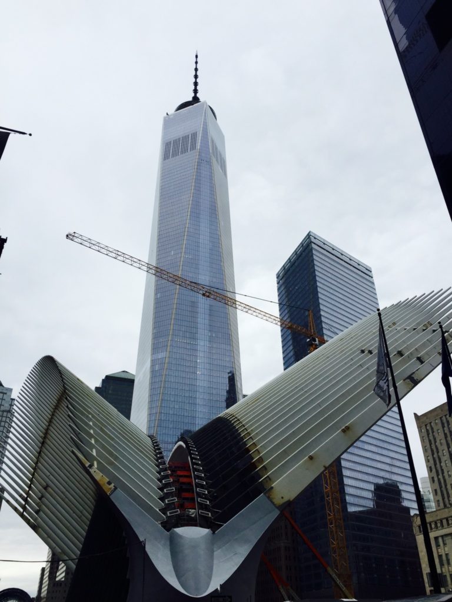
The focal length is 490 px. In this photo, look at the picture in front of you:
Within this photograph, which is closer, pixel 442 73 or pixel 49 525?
pixel 442 73

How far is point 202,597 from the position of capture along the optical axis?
21938mm

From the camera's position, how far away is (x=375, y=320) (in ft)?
155

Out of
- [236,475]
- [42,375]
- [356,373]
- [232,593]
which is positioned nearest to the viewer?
[232,593]

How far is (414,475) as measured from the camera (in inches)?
778

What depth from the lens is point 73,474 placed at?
37.6 m

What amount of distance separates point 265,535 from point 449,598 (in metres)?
13.3

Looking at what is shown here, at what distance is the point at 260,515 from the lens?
25.2 meters

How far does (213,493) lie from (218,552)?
4.32 m

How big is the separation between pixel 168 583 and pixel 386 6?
3971 centimetres

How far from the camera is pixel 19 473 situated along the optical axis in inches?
1423

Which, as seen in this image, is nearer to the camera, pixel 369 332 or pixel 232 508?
pixel 232 508

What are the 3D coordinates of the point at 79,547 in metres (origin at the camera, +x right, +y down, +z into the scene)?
(-11.08, 18.70, 36.88)

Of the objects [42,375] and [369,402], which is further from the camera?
[42,375]

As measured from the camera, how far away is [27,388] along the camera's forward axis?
41.7 metres

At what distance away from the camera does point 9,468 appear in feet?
115

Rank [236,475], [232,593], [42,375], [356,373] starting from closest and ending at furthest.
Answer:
[232,593], [236,475], [356,373], [42,375]

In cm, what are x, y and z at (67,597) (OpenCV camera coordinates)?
(-1231, 2313, 3794)

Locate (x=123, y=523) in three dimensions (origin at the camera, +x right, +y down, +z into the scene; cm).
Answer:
(-510, 1112, 2430)

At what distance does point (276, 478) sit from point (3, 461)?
20.1m

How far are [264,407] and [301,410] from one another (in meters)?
5.04

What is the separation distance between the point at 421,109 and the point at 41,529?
1500 inches

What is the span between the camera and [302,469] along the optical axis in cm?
2598
